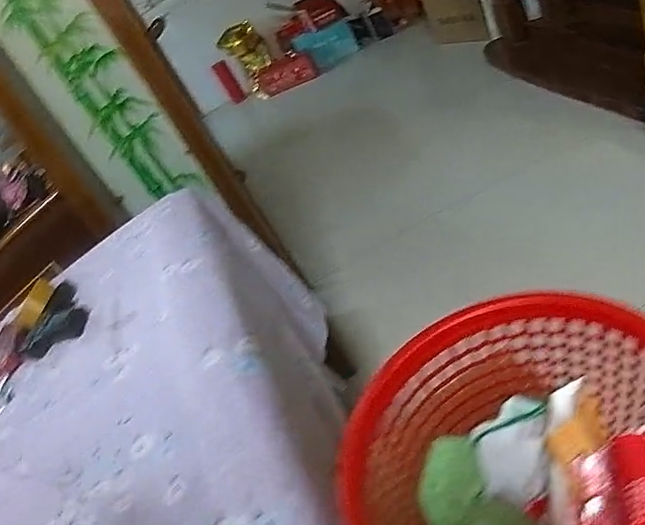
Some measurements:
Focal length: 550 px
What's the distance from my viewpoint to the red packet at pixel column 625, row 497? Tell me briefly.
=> Close to 0.23 m.
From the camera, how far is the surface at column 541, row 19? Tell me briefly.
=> Around 2.58 m.
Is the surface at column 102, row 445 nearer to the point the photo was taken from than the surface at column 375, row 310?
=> yes
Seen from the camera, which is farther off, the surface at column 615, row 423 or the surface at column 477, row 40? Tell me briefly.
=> The surface at column 477, row 40, I'd say.
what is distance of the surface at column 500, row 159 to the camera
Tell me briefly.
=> The surface at column 500, row 159 sits about 2.00 m away.
